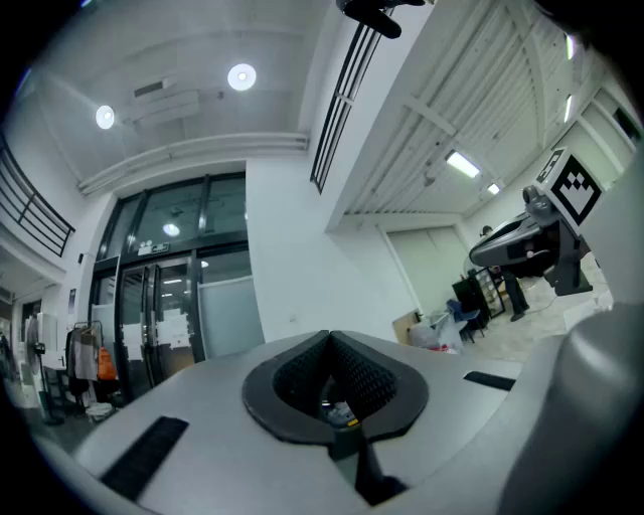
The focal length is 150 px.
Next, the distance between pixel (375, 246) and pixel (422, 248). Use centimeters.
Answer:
152
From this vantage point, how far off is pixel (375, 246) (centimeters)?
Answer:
264
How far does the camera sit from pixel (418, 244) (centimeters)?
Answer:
329
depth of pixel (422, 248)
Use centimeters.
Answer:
327
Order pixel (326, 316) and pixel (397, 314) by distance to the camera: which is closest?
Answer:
pixel (326, 316)
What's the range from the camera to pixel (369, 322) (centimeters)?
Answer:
199
